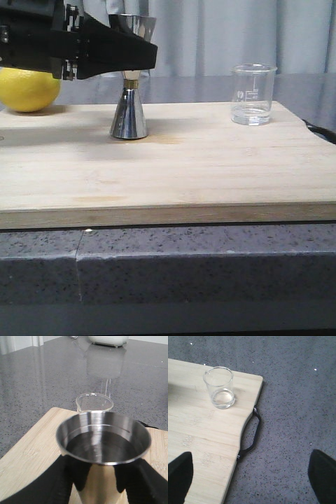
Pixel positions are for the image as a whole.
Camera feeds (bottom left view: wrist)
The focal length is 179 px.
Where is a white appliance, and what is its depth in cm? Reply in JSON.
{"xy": [108, 336], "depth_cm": 89.6}
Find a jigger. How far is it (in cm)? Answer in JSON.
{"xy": [104, 439], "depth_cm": 11.3}
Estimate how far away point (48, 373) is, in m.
0.524
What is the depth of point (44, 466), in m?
0.213
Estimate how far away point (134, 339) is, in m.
1.223
